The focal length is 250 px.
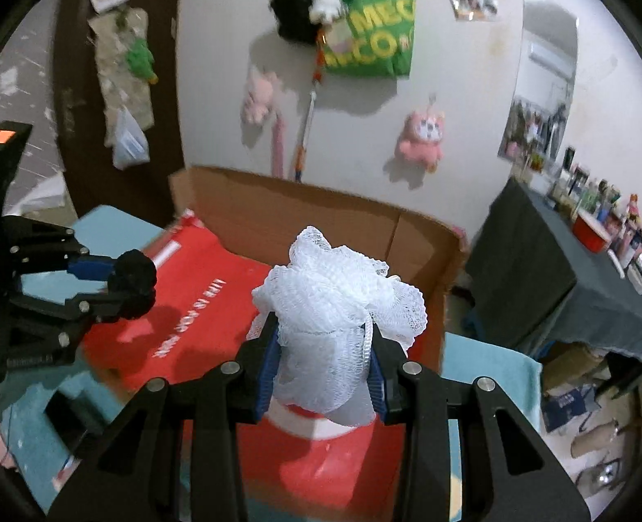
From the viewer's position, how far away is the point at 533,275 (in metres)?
0.543

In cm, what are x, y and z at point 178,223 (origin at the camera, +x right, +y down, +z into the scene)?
(-19.8, -5.1, 31.0)

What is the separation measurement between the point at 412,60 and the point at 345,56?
28.8cm

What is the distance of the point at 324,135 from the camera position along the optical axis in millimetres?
1047

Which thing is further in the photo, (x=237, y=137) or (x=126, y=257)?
(x=237, y=137)

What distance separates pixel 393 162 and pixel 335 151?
267 mm

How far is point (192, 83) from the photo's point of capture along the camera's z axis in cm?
105.2

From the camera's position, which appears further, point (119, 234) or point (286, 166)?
point (286, 166)

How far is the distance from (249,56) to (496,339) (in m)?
1.555

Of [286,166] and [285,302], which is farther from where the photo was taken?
[286,166]

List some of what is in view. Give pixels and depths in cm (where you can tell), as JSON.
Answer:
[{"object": "brown back wall", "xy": [321, 214], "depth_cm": 27.5}, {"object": "white mesh bath pouf", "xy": [337, 317]}]

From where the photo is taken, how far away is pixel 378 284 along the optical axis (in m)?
0.119

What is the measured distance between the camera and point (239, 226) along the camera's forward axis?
13.04 inches

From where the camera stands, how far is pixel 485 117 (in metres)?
0.729

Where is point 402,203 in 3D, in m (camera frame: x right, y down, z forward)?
(0.380, -0.265, 1.118)

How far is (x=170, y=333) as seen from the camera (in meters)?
0.258

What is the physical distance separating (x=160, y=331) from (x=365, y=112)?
104.0 cm

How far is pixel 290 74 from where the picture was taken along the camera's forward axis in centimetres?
90.0
